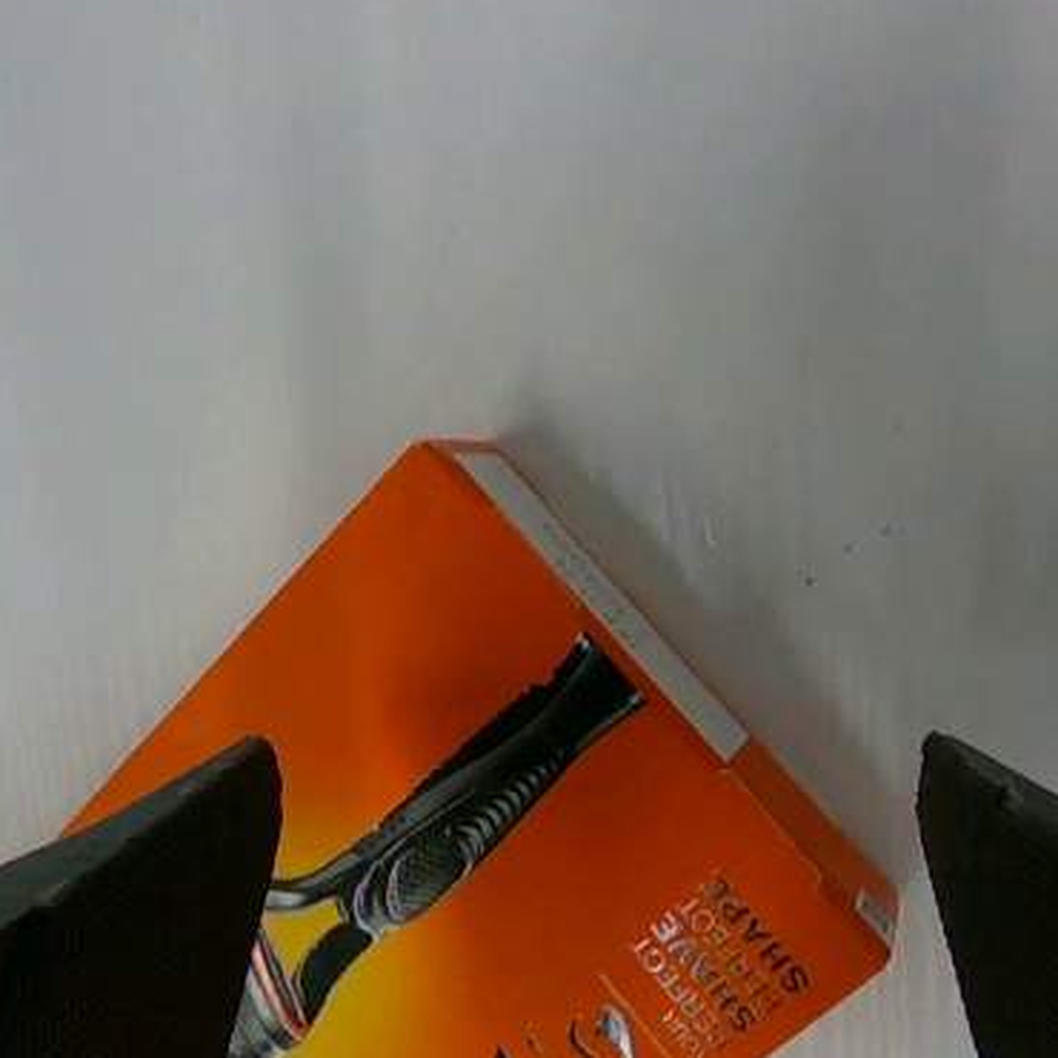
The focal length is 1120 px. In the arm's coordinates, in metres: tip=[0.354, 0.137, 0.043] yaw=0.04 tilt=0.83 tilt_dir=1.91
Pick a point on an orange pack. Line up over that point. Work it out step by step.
Orange pack: at (559, 902)
Where the gripper would land: (614, 752)
Error right in the image ≈ -0.009 m
Error up in the image ≈ -0.024 m
Image right, in the arm's axes = (cos(yaw), sin(yaw)) = (cos(0.04), sin(0.04)) = (0.999, 0.040)
Image up, in the arm's axes = (-sin(yaw), cos(yaw)) = (-0.040, 0.999)
Move = error right · image right + error up · image up = -0.009 · (0.999, 0.040) + (-0.024) · (-0.040, 0.999) = (-0.008, -0.024) m
New position = tip + move = (0.354, 0.137) + (-0.008, -0.024) = (0.346, 0.113) m
Distance to move = √((-0.008)² + (-0.024)²) = 0.025 m
Lined up before the move (within 0.02 m)? 0.025 ≥ 0.02, so no
